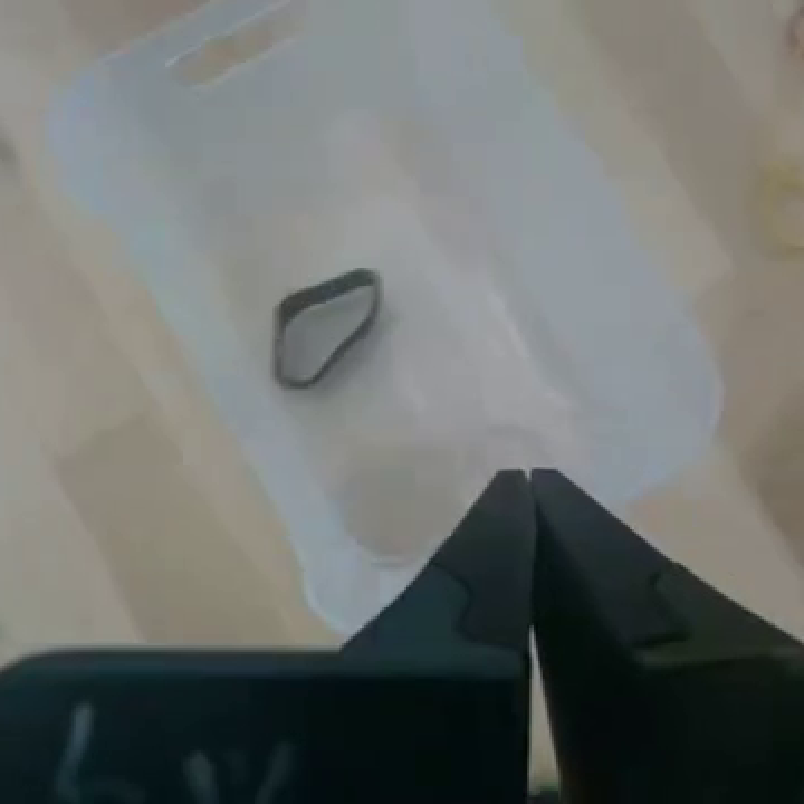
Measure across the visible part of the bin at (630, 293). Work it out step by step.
Physical size ≈ 18.8 cm
Edge pixels: (201, 377), (593, 149)
Size in the image = sqrt((593 - 201)^2 + (377 - 149)^2) = 453 px
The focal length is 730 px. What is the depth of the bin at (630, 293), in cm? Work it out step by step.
Depth = focal length * physical size / size in the image = 730 * 18.8 / 453 = 30.3 cm
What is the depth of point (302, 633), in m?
0.277
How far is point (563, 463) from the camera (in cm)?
28.7
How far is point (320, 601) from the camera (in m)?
0.279
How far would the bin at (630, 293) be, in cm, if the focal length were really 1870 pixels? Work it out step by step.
Depth = focal length * physical size / size in the image = 1870 * 18.8 / 453 = 77.6 cm
